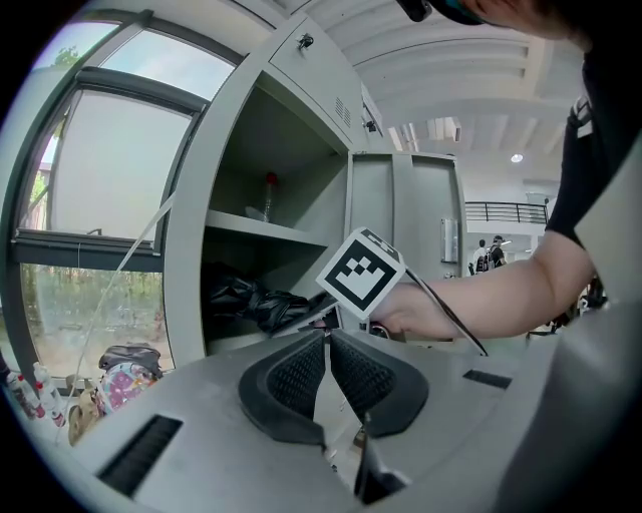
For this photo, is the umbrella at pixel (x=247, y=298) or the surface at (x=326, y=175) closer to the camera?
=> umbrella at pixel (x=247, y=298)
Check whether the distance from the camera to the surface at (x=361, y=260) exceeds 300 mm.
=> no
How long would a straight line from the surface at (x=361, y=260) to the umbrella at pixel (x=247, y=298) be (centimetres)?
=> 16.6
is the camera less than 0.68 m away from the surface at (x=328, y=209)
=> yes
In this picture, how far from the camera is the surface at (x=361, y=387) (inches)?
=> 2.7
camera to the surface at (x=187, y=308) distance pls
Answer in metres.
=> 0.101
